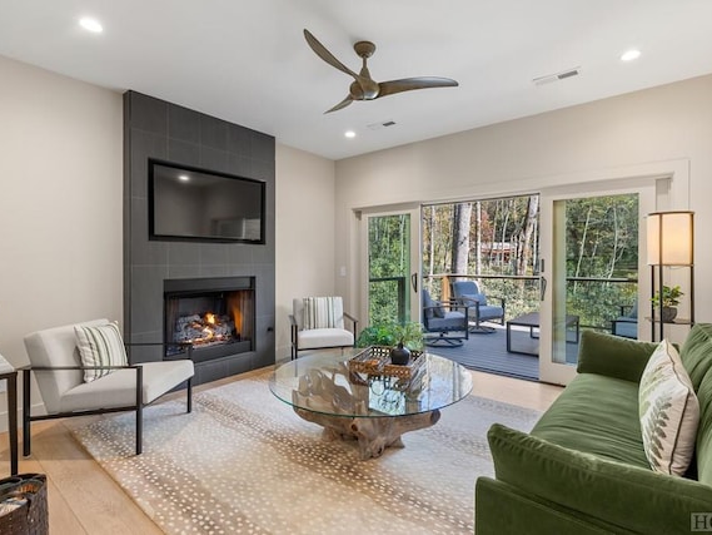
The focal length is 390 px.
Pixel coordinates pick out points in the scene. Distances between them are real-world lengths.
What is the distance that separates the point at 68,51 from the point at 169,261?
1758 millimetres

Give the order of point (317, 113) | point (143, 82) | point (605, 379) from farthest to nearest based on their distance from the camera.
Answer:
1. point (317, 113)
2. point (143, 82)
3. point (605, 379)

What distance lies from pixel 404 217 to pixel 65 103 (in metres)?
3.55

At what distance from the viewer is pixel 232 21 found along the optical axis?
2.46m

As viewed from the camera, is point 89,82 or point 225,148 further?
point 225,148

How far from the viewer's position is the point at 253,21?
246 centimetres

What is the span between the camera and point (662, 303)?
2833 millimetres

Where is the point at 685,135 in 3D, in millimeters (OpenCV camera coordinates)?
(2675, -1068, 3021)

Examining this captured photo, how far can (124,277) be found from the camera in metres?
3.55

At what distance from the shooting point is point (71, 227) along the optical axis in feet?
10.8

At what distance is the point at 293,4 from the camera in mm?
2278

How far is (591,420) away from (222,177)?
3920 millimetres

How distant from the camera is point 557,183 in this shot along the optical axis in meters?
3.67

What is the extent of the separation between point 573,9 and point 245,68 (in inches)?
89.9

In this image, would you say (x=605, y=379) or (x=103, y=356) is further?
(x=103, y=356)

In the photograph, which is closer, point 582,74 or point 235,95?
point 582,74

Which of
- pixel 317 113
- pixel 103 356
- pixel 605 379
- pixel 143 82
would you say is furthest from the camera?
pixel 317 113

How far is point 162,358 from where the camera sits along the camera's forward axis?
3.73 metres

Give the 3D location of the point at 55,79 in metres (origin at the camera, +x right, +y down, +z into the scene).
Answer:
(-2.40, -1.50, 3.20)

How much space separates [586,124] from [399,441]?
3.24 metres

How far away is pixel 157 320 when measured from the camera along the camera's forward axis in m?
3.68

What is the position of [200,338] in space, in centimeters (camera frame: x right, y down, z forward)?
(-166, 76, 423)

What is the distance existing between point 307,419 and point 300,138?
3.41 m
